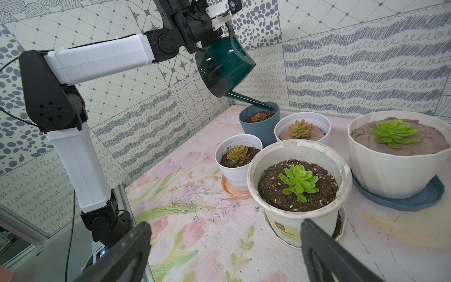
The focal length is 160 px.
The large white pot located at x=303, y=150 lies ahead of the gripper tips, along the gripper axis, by 228 mm.
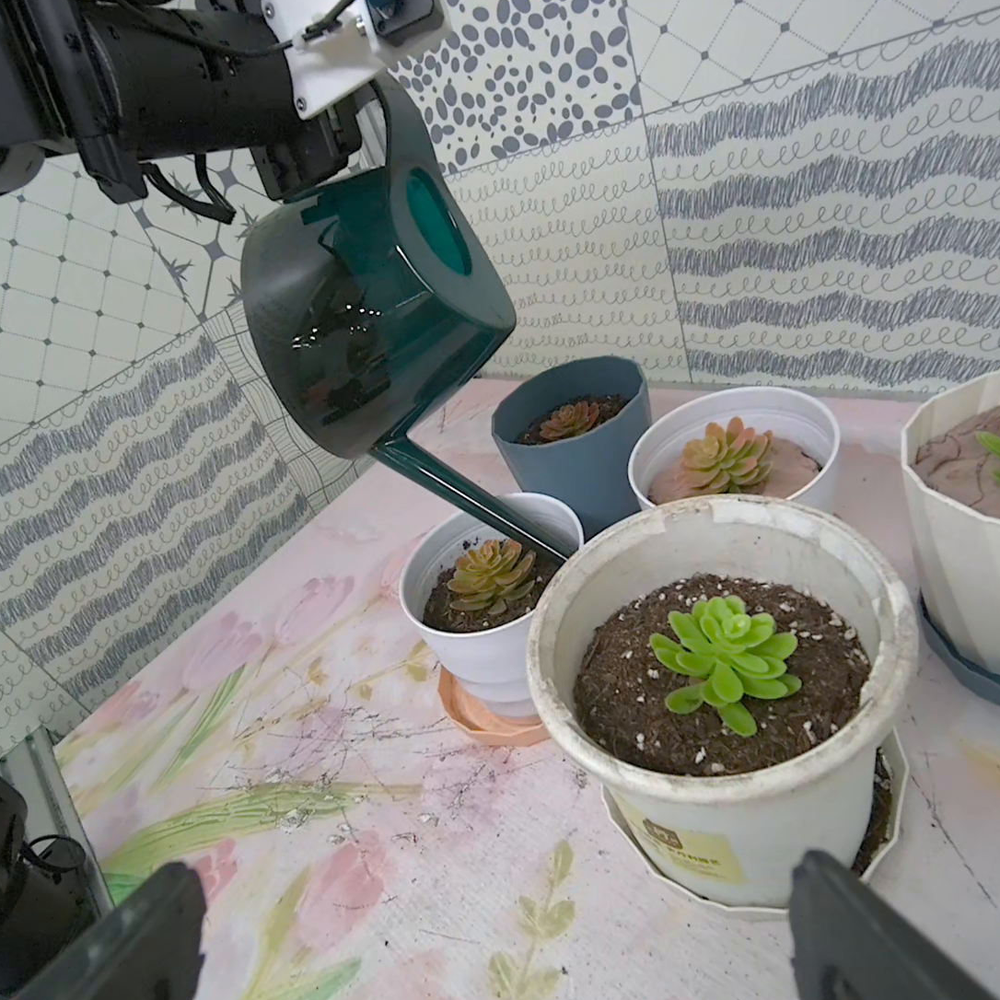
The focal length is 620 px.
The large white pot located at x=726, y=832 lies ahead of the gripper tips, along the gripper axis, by 117 mm.
